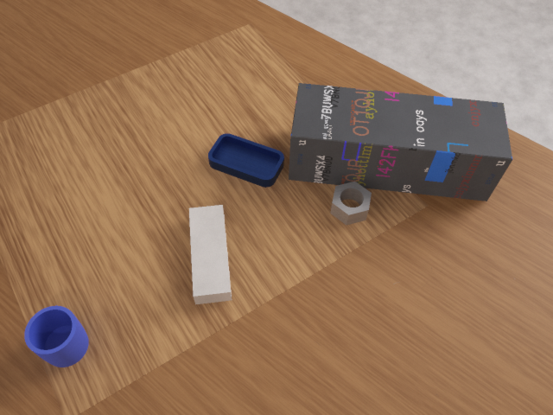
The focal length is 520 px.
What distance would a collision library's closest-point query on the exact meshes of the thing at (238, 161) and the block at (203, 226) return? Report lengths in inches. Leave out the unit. 1.6
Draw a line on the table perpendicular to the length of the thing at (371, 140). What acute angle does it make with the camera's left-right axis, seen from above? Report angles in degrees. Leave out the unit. 84
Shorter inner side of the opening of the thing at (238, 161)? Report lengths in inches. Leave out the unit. 1.2
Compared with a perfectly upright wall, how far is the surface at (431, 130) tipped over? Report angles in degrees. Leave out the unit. 90
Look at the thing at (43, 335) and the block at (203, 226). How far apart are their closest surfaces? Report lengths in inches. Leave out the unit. 3.3
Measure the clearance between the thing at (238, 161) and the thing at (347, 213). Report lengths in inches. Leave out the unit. 2.2
